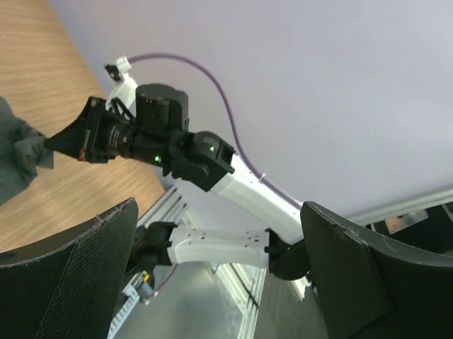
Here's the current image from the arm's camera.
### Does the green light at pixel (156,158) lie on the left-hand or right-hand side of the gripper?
Left

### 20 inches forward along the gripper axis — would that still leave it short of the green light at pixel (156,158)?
No

